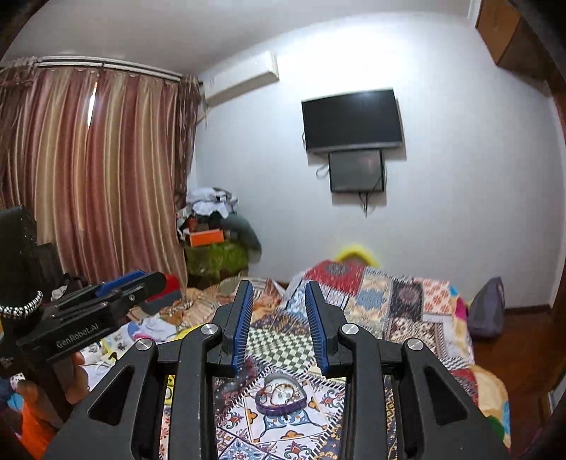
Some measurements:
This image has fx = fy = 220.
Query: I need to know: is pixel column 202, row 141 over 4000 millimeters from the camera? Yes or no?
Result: No.
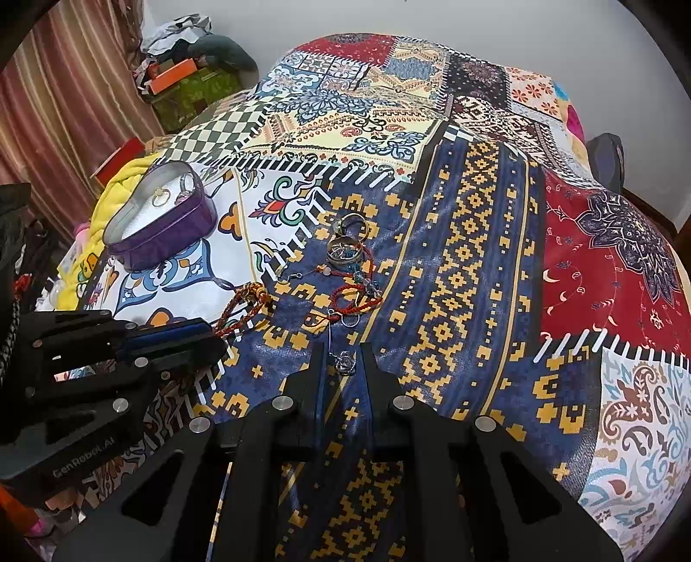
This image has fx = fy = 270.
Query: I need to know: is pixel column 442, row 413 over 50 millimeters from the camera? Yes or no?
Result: Yes.
